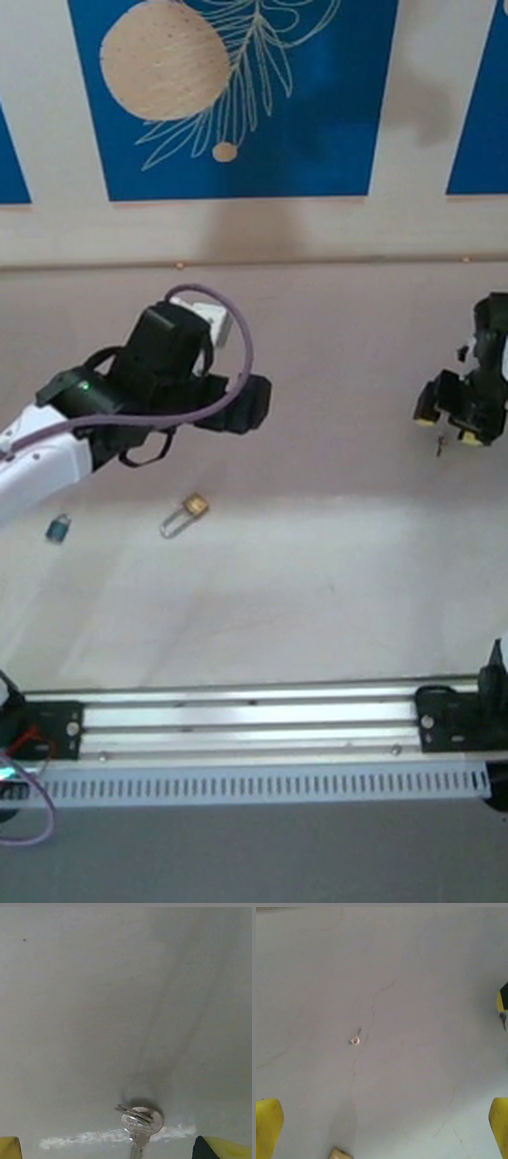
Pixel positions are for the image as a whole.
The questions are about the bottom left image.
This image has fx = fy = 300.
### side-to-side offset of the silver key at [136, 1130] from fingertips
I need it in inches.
right 0.5 in

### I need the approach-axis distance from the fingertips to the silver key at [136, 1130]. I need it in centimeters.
2.2 cm

